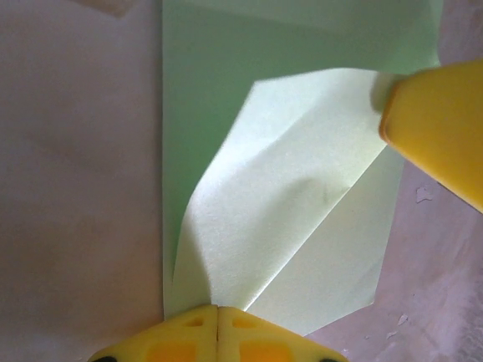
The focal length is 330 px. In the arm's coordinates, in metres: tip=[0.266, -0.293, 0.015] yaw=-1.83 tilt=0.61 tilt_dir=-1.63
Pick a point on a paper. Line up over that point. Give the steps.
Paper: at (255, 250)
Going straight down, the gripper lands at: (214, 320)
Error right in the picture ≈ 0.014 m
Error up in the picture ≈ 0.019 m
Picture right, in the arm's axes = (cos(yaw), sin(yaw)) = (cos(-1.83), sin(-1.83)) = (-0.256, -0.967)
Picture up, in the arm's axes = (-sin(yaw), cos(yaw)) = (0.967, -0.256)
Move = error right × picture right + error up × picture up = 0.014 × (-0.256, -0.967) + 0.019 × (0.967, -0.256) = (0.015, -0.018) m
Target = tip + move = (0.266, -0.293) + (0.015, -0.018) = (0.281, -0.311) m
Distance to move = √(0.015² + (-0.018)²) = 0.023 m
Lined up to begin with (within 0.02 m)? 0.023 ≥ 0.02, so no
